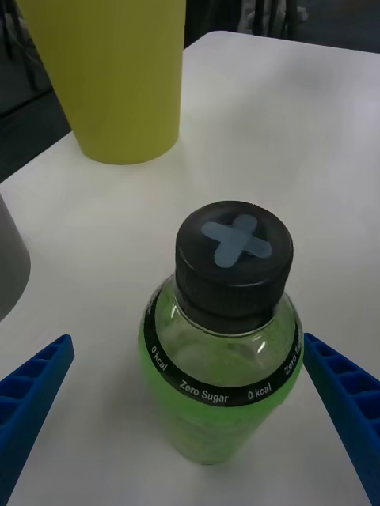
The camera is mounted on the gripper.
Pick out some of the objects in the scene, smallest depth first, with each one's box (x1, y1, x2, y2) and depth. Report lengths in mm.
1. green bottle: [139, 202, 303, 464]; 89 mm
2. yellow-green cup: [19, 0, 185, 164]; 338 mm

